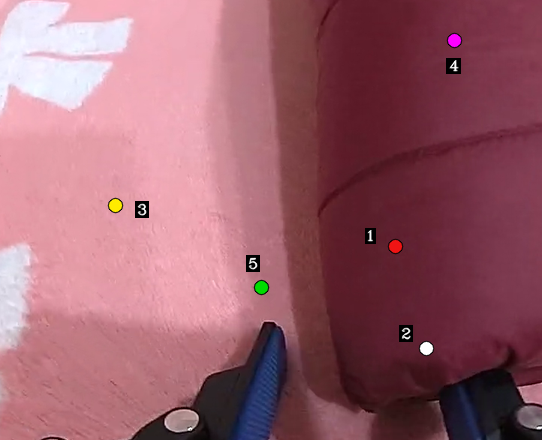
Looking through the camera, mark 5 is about 13.9cm away.
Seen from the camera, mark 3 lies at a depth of 15.5cm.
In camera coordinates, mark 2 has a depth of 8.5cm.
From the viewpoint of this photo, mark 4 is 10.3cm away.
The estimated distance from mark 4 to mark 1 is 5.5cm.
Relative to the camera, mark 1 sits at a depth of 9.4cm.
